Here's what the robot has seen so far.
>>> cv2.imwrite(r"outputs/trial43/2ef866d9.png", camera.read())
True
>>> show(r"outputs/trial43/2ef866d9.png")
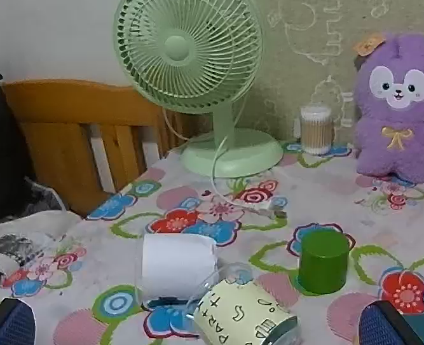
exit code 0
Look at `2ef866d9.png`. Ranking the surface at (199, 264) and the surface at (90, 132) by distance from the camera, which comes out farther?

The surface at (90, 132)

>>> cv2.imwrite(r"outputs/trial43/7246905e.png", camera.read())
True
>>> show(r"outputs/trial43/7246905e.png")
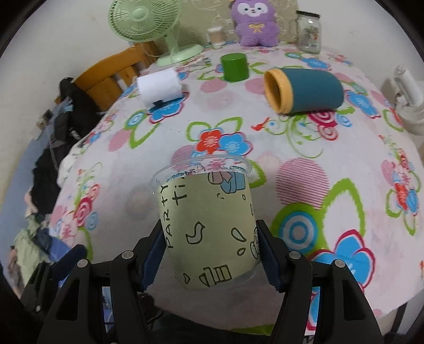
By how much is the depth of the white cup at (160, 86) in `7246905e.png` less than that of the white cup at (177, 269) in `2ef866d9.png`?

4.8 inches

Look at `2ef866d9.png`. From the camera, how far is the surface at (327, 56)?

Around 24.5 inches

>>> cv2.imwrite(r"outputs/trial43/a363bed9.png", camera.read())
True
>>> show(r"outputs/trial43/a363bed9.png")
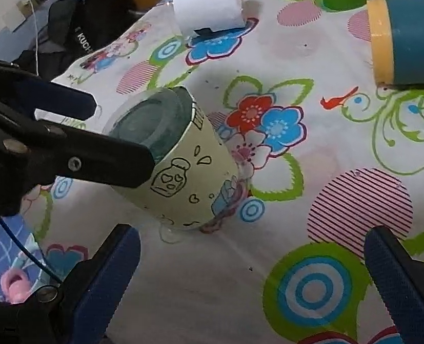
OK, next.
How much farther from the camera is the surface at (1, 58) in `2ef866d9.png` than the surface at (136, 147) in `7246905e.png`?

29.9 inches

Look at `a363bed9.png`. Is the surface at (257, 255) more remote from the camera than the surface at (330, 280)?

Yes

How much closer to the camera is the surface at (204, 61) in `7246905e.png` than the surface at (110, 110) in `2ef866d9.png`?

20.2 inches

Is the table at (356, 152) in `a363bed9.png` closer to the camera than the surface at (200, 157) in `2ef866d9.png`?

Yes

